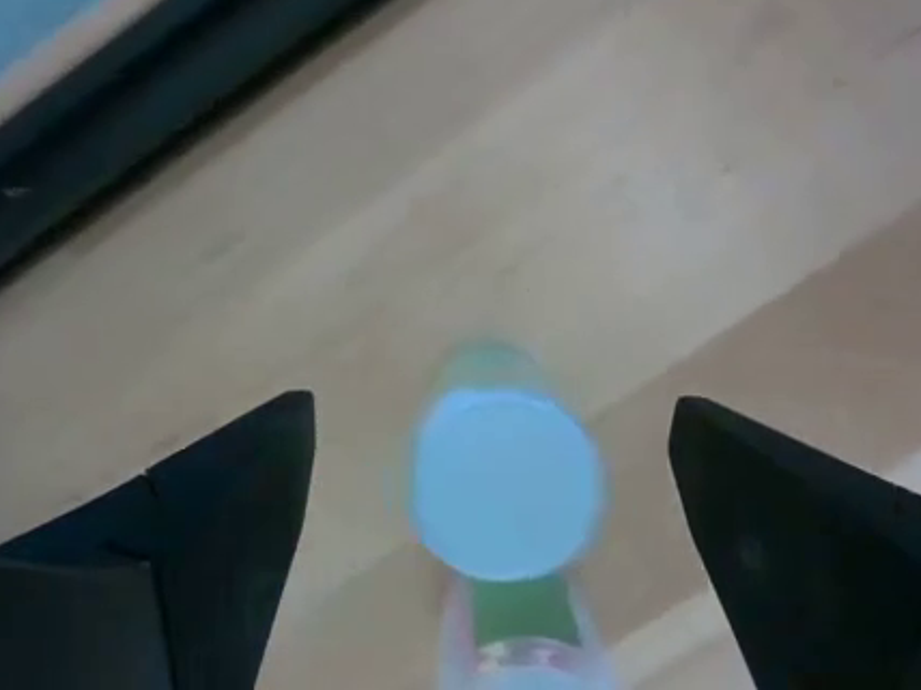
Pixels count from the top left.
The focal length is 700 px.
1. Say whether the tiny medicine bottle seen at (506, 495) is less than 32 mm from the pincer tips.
Yes
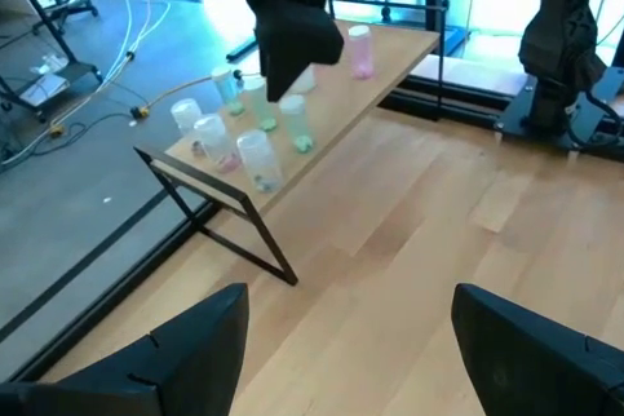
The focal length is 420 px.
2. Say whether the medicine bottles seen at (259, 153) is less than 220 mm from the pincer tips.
No
